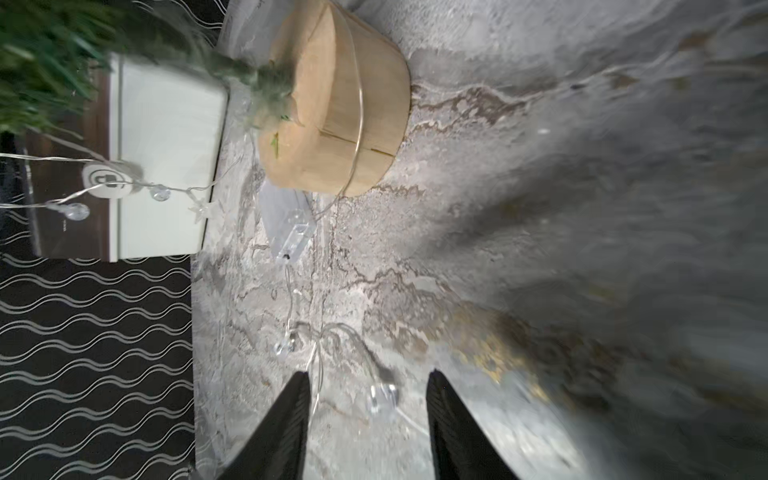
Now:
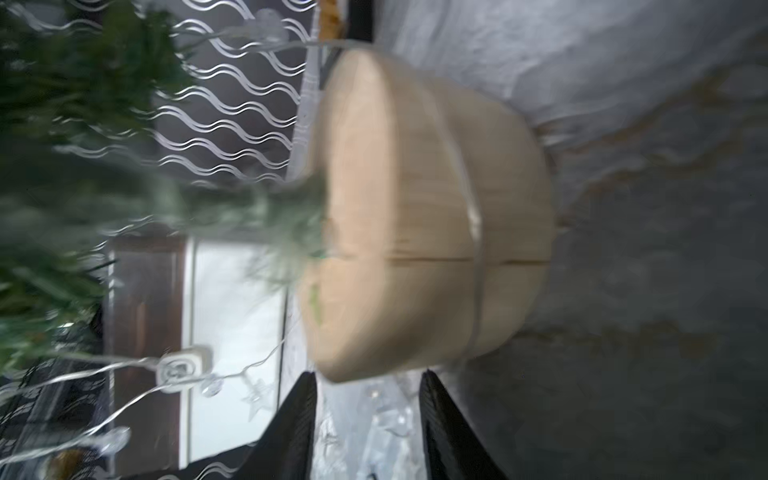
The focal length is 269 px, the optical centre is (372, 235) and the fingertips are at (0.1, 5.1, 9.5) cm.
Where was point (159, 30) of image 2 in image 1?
out of view
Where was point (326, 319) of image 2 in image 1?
[281, 155]
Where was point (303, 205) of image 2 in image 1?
[279, 84]
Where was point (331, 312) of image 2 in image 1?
[285, 151]
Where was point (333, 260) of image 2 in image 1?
[291, 123]
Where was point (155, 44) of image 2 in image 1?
out of view
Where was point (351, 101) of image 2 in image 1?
[317, 33]
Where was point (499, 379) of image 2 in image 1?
[361, 206]
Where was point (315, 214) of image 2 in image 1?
[284, 92]
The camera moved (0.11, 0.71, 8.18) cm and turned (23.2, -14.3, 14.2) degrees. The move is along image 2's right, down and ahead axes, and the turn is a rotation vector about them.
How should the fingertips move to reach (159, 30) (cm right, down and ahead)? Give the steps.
In image 1: out of view, so can't triangulate
Depth by eye ~ 11.1 cm
Right of the camera ~ -8.8 cm
Down from the camera ~ -7.9 cm
From the fingertips = (right, down, depth) - fingertips = (-8.8, -7.9, 11.1) - (0.1, 5.1, 9.5) = (-8.9, -13.0, 1.6) cm
Between the fingers? no
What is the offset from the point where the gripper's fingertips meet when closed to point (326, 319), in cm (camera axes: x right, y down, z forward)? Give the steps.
In image 1: (281, 155)
Lens distortion: small, but non-square pixels can throw off triangulation
Depth by eye ~ 8.3 cm
Right of the camera ~ -1.4 cm
Down from the camera ~ 2.4 cm
From the fingertips = (right, down, depth) - fingertips = (-1.4, 2.4, 8.3) - (0.1, 5.1, 9.5) = (-1.5, -2.7, -1.2) cm
Between the fingers? no
